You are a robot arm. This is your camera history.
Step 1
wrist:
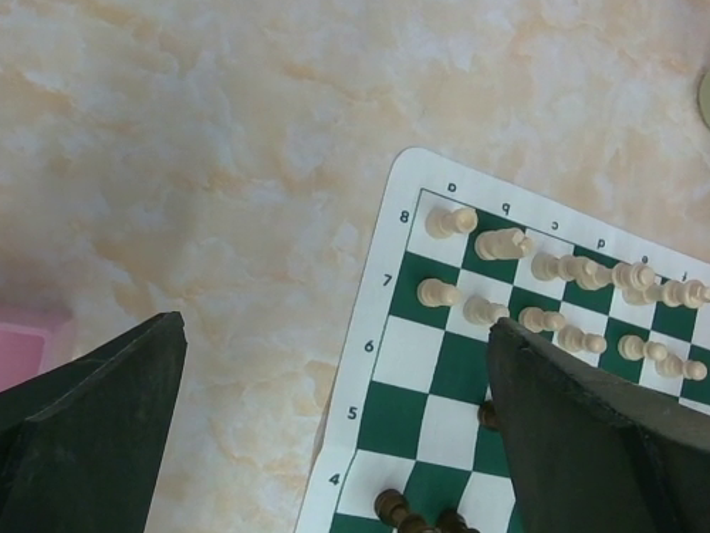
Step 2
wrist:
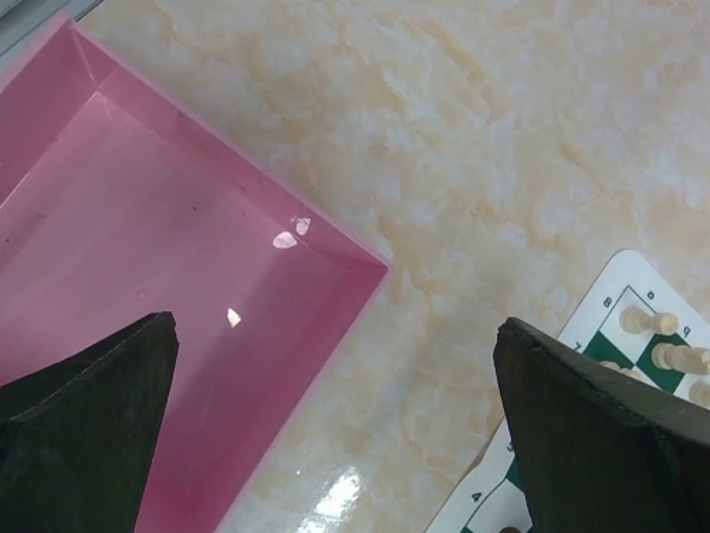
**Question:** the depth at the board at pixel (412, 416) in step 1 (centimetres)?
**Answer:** 31.4cm from the camera.

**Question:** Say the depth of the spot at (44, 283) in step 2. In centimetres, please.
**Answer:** 26.1cm from the camera.

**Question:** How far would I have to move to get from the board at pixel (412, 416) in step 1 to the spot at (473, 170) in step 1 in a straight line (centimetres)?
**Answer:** Looks like 14.6cm.

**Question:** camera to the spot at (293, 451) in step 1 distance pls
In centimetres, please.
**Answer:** About 29.1cm.

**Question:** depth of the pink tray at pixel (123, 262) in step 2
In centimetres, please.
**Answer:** I'd estimate 27.3cm.

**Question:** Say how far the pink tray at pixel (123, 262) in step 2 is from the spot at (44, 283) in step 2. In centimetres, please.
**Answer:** Estimated: 3.8cm.

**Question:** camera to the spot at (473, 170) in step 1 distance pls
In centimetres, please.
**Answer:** I'd say 33.0cm.

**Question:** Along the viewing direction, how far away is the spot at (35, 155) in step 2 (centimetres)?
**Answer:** Depth: 25.6cm.

